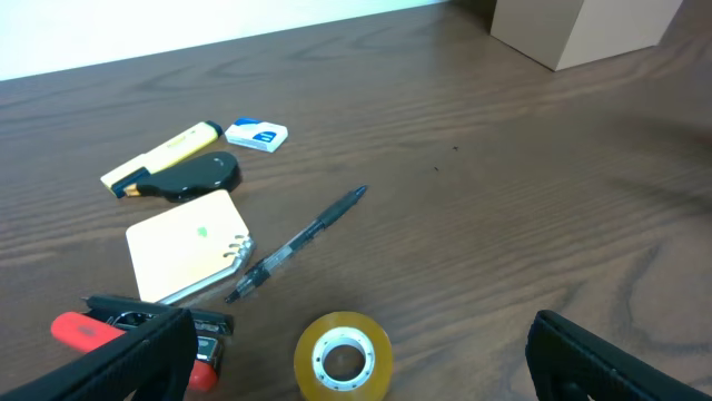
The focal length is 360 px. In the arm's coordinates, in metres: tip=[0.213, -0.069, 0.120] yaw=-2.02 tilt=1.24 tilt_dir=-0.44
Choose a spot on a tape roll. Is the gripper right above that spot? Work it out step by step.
Tape roll: pixel (342, 359)
Where the gripper would land: below the image
Offset right in the image: about -0.011 m
Offset up in the image: about 0.042 m
Image right, in the arm's axes = (cos(yaw), sin(yaw)) = (cos(-2.02), sin(-2.02)) = (-0.434, -0.901)
Image up, in the arm's axes = (-sin(yaw), cos(yaw)) = (0.901, -0.434)
Move = offset right * image right + offset up * image up = -0.011 * (-0.434, -0.901) + 0.042 * (0.901, -0.434) = (0.043, -0.008) m
New position = tip + move = (0.213, -0.069) + (0.043, -0.008) = (0.256, -0.077) m
Length of the move = sqrt(0.043^2 + (-0.008)^2) = 0.044 m
Lined up (within 0.02 m)? 0.044 >= 0.02, so no
